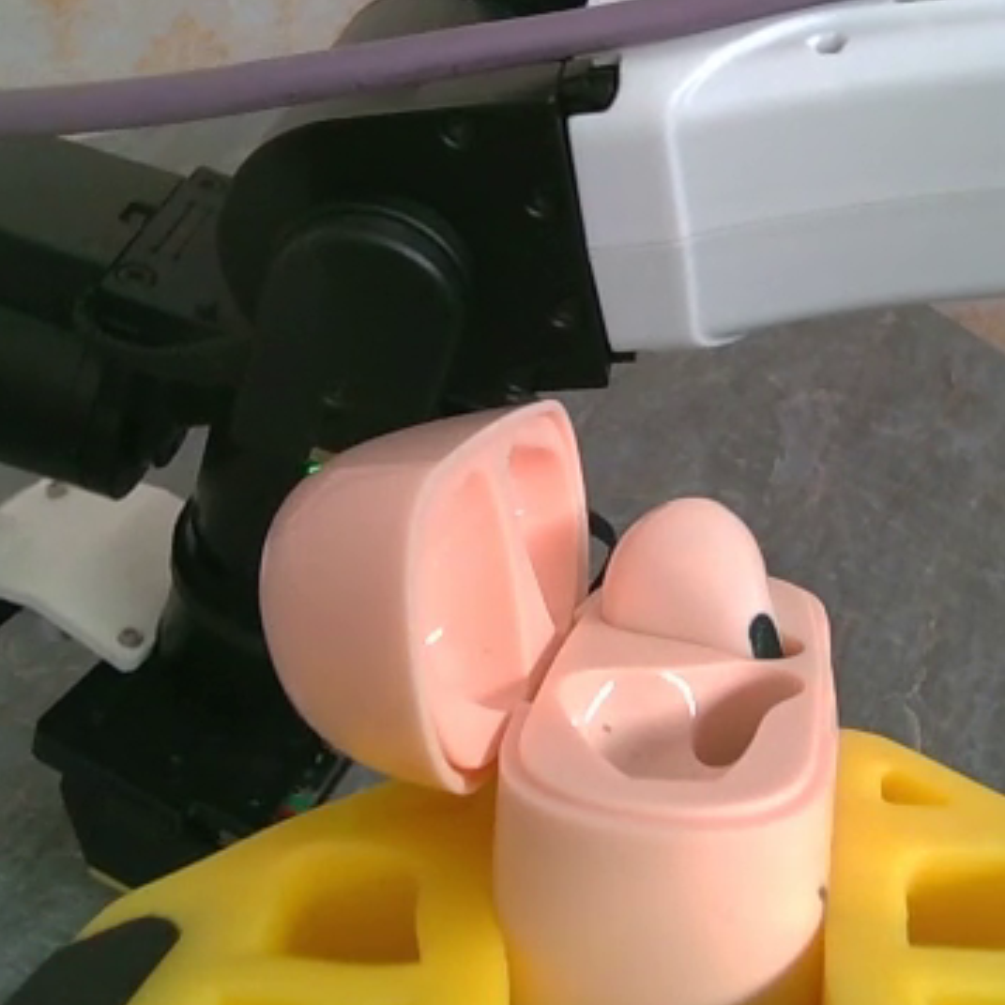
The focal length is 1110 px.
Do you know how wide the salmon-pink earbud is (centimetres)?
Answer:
My estimate is 1.2 cm.
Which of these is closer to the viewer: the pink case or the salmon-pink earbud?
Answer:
The pink case is in front.
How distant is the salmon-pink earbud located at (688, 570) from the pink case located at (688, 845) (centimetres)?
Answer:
~2.7 cm
